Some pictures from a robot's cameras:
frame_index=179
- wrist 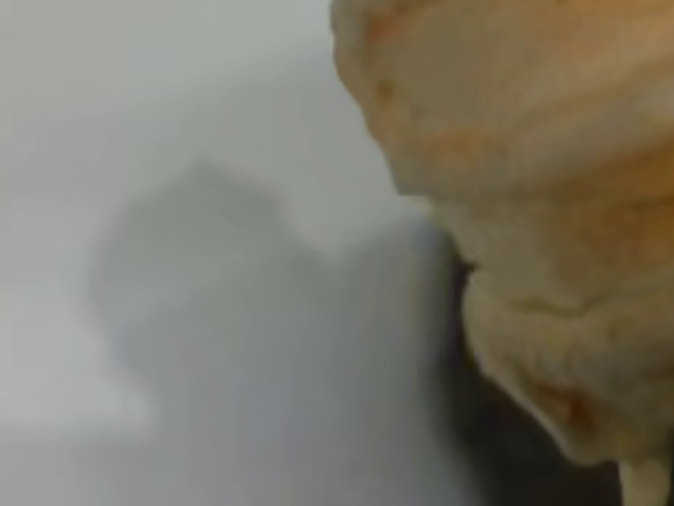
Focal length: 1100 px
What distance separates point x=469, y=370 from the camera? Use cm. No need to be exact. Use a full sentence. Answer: The z-distance from the camera to point x=469, y=370 is 35 cm.
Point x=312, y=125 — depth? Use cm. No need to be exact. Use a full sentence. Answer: Point x=312, y=125 lies at roughly 35 cm from the camera.
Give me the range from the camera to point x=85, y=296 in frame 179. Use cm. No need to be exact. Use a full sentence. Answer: Point x=85, y=296 in frame 179 has a depth from the camera of 32 cm.
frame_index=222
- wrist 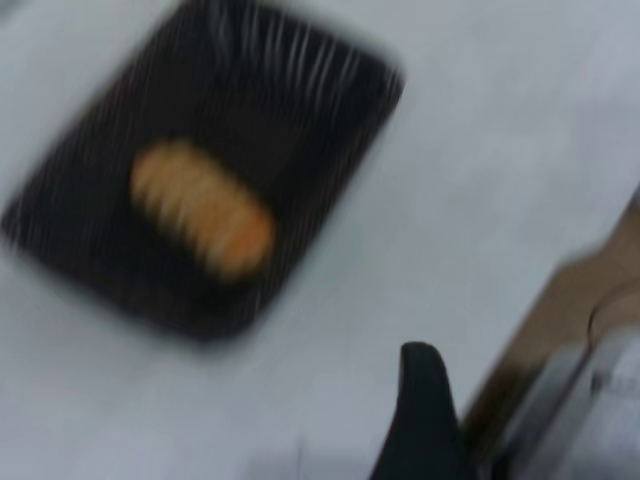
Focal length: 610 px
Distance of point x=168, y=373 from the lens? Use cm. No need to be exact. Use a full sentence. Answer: Looking through the camera, point x=168, y=373 is about 50 cm away.
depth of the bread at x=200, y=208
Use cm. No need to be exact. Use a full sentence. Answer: The bread at x=200, y=208 is at a depth of 50 cm.
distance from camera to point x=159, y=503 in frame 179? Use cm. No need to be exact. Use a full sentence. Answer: The picture puts point x=159, y=503 in frame 179 at a depth of 32 cm.
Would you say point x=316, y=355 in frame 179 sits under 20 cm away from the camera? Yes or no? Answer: No
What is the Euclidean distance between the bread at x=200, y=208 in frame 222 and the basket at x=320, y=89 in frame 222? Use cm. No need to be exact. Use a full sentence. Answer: Between the bread at x=200, y=208 in frame 222 and the basket at x=320, y=89 in frame 222, the distance is 16 cm.
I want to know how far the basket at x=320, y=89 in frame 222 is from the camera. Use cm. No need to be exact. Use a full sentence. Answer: The estimated depth of the basket at x=320, y=89 in frame 222 from the camera is 56 cm.
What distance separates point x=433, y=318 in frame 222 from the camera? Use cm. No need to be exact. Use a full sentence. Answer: Looking through the camera, point x=433, y=318 in frame 222 is about 53 cm away.
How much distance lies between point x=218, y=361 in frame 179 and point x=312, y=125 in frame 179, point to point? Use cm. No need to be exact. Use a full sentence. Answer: The distance of point x=218, y=361 in frame 179 from point x=312, y=125 in frame 179 is about 8 cm.
